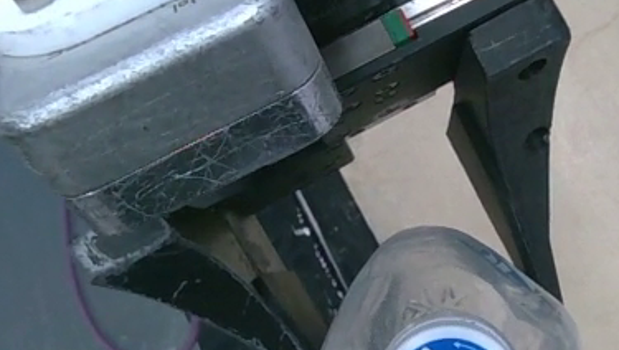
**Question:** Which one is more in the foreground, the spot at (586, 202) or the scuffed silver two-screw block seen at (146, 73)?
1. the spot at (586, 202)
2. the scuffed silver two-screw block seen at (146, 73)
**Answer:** 2

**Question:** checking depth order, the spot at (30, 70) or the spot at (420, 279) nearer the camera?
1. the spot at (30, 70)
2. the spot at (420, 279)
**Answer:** 1

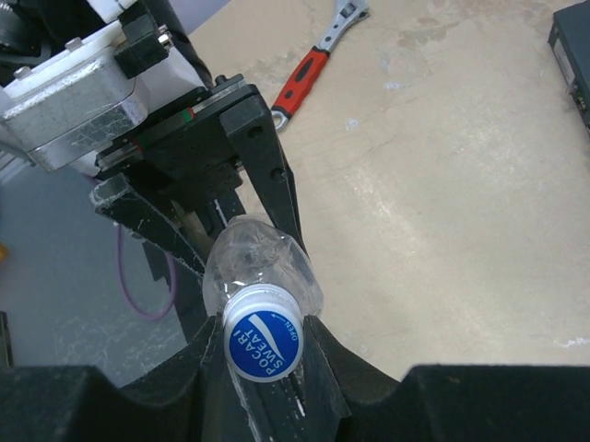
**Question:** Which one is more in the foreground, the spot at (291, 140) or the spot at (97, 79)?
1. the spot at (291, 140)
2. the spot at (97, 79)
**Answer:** 2

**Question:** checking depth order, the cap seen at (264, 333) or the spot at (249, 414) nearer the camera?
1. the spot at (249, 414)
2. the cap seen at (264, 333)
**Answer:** 2

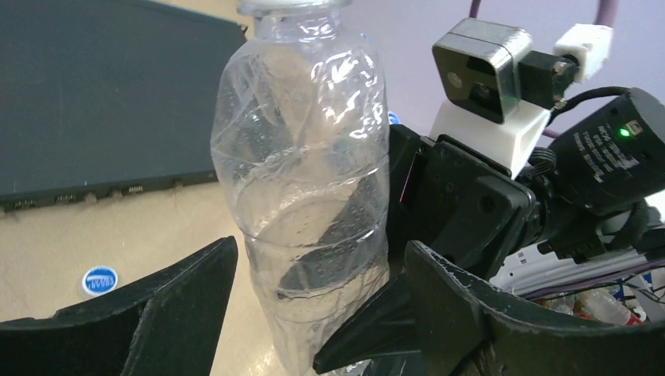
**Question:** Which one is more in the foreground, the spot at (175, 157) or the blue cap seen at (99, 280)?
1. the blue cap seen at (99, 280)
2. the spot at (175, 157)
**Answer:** 1

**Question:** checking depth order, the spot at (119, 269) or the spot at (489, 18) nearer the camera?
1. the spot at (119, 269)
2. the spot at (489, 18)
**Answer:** 1

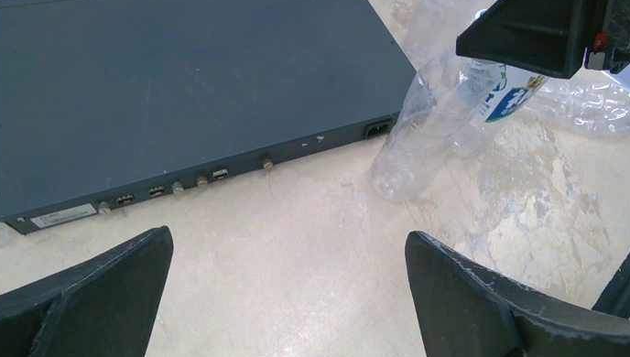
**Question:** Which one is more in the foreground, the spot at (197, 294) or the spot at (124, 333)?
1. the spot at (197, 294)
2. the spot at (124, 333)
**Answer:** 2

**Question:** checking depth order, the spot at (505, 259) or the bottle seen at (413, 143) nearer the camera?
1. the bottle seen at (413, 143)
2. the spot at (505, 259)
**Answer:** 1

